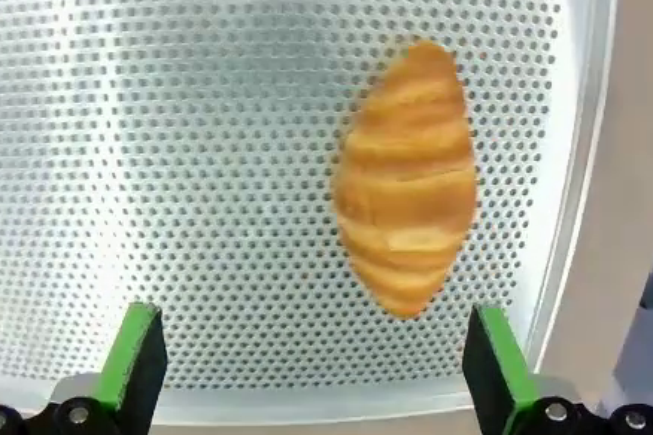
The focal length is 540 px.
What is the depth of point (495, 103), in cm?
27.5
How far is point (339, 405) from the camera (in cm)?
33.7
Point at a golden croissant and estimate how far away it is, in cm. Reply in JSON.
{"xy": [404, 182], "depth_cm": 23.8}
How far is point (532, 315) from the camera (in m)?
0.327
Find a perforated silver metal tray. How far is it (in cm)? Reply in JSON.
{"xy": [120, 97], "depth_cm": 26.2}
